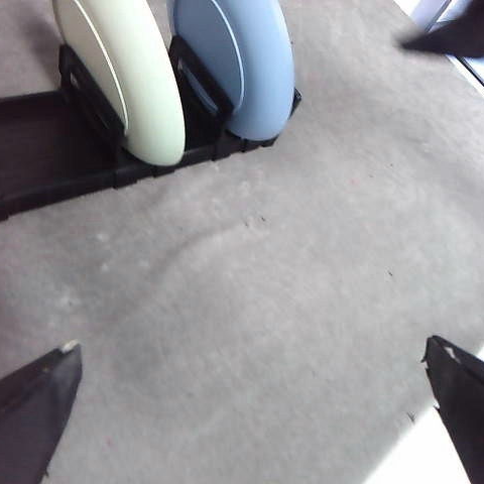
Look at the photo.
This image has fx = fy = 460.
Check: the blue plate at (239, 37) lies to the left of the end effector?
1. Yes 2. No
1.

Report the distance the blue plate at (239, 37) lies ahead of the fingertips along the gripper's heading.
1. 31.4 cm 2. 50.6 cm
1.

